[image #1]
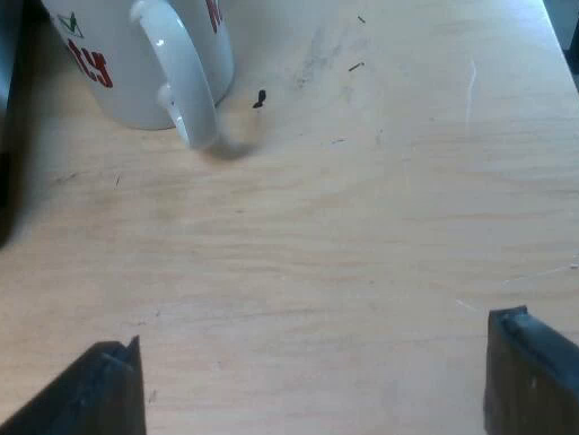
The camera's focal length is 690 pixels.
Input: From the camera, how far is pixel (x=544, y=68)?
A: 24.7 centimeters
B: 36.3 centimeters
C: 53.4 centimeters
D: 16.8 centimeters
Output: B
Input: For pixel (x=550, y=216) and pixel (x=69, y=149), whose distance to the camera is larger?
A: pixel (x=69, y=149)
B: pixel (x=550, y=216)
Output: A
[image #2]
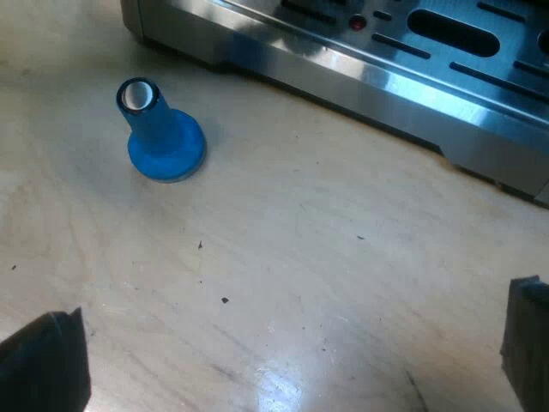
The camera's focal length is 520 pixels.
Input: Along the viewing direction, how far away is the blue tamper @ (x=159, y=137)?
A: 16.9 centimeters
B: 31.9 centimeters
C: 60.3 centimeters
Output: B
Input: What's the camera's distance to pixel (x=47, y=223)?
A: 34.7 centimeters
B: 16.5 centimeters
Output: A
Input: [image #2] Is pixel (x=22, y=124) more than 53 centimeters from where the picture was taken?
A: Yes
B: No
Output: B
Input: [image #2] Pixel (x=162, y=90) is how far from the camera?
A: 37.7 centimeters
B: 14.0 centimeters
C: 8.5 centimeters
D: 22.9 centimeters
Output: A
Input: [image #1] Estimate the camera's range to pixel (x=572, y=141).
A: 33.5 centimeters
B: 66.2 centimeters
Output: A
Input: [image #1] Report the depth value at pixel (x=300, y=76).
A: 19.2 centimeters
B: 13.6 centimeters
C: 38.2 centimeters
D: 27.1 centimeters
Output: C
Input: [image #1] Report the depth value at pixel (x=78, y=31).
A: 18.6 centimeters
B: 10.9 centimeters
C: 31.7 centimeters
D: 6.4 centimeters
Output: C
